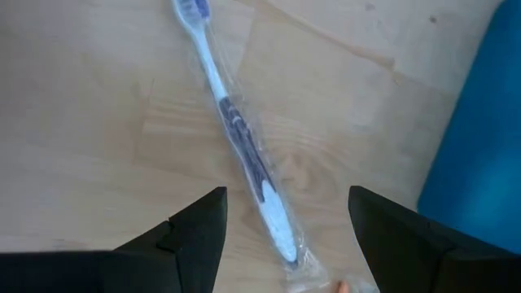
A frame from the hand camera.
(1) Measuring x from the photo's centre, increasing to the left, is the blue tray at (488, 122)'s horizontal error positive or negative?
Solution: negative
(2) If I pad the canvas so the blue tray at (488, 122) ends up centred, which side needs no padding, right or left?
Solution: left
